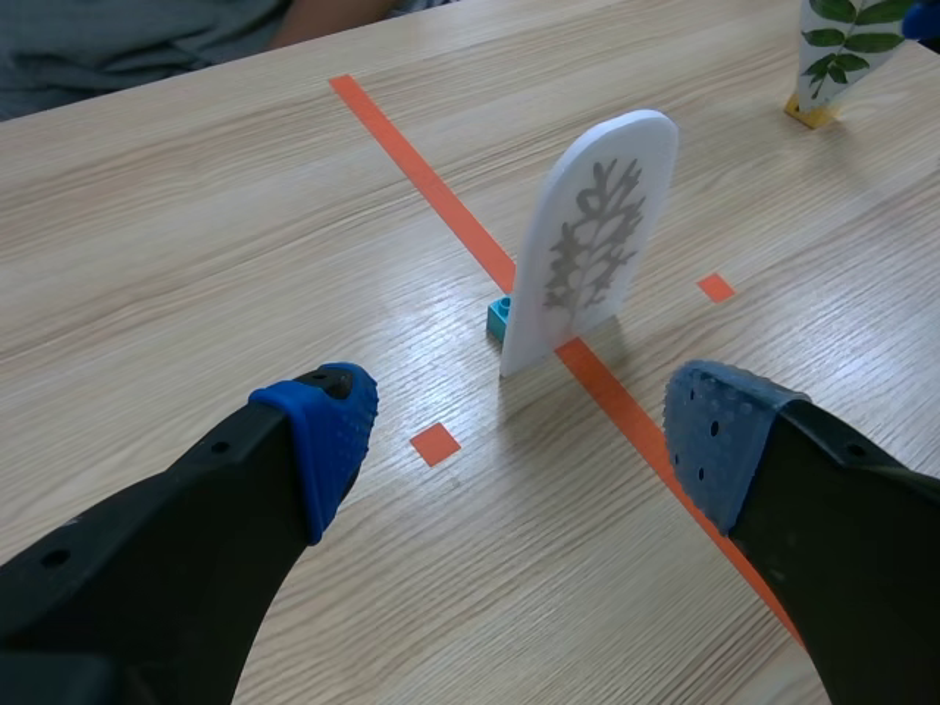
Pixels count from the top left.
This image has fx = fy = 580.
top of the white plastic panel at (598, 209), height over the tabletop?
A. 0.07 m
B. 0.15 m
B
